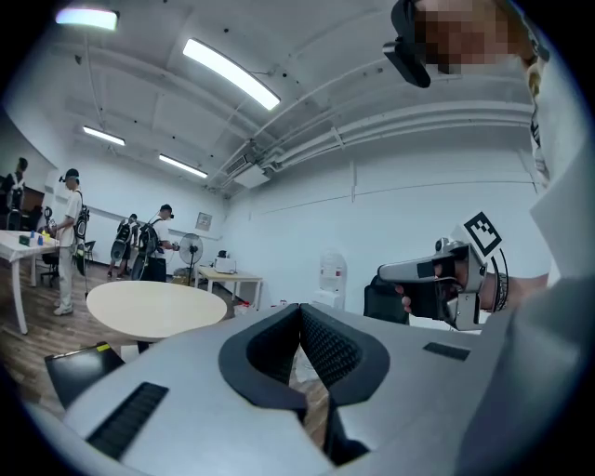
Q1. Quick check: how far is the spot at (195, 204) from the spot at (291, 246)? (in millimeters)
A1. ~4396 mm.

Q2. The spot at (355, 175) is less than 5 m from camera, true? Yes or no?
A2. Yes.

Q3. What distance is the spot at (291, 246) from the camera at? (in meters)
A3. ~2.693 m.

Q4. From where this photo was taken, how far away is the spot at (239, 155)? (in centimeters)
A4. ~340.9 cm.

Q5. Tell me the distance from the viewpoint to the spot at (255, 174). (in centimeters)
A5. ~329.1 cm.

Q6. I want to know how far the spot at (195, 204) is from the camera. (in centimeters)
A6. ~457.5 cm.

